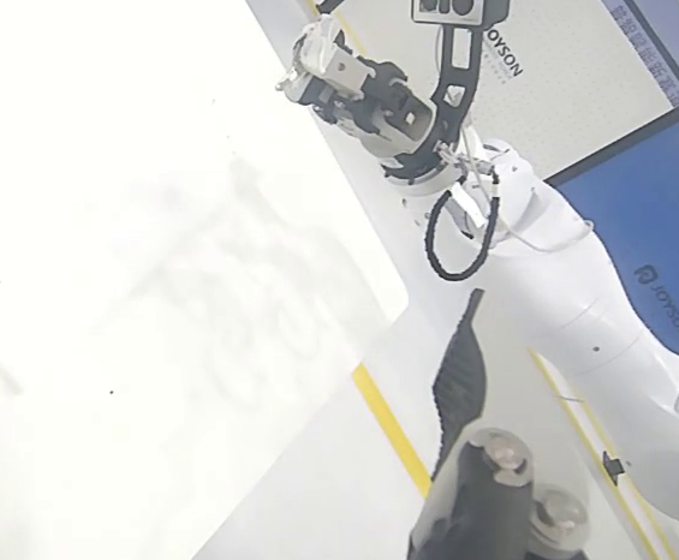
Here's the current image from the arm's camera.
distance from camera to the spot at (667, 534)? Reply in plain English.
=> About 354.1 cm from the camera.
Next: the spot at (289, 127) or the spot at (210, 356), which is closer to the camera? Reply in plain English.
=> Pretty sure it's the spot at (210, 356).
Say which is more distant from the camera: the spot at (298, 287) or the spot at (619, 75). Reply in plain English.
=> The farther one is the spot at (619, 75).
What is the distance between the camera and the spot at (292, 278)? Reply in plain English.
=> Roughly 59.4 cm from the viewpoint.
